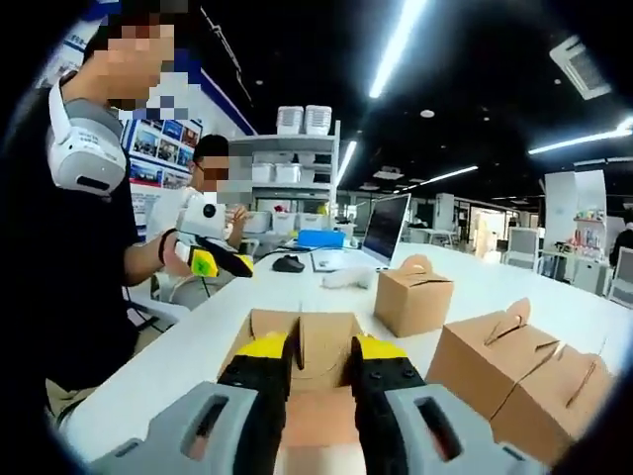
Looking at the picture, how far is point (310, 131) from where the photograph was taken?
2.219 m

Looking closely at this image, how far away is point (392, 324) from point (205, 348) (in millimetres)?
272

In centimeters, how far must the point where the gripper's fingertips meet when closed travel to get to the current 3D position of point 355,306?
28.5

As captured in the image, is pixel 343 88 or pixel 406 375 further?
pixel 343 88

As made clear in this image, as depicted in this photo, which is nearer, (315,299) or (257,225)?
(315,299)

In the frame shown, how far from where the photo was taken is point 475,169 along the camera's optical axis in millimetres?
3799

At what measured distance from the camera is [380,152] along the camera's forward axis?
4444 mm

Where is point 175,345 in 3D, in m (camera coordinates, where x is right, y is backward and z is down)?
(-0.193, -0.201, 0.142)

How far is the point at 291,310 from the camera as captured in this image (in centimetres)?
36.5

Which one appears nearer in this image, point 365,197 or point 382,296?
point 382,296

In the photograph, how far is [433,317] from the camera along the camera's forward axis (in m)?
0.276

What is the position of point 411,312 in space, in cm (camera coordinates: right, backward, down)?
(13.1, -26.6, 10.4)

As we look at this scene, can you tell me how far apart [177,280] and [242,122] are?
303.1 centimetres

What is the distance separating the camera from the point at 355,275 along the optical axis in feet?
1.641

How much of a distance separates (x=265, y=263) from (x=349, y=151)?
433.6 cm

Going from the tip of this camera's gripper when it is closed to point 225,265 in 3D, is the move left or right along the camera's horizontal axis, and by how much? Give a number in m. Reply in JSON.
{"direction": "left", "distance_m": 0.146}

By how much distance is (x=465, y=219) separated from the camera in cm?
450.8

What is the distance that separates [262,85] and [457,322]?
10.839 ft

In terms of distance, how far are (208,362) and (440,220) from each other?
5571 mm

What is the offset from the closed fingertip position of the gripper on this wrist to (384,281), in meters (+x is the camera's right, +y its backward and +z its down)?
(0.094, -0.203, 0.015)

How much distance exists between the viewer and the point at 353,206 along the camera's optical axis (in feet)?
18.719

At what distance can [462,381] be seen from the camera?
0.358ft

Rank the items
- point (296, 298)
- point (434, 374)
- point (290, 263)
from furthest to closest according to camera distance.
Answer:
point (290, 263) → point (296, 298) → point (434, 374)

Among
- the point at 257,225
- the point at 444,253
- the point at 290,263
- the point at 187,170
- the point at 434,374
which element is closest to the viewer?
the point at 434,374

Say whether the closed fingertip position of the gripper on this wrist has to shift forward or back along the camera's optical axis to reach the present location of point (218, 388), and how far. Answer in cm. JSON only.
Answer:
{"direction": "back", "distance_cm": 7.8}

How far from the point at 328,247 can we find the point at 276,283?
60.2 cm

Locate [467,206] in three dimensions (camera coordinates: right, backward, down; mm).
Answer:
(3904, -4524, -881)
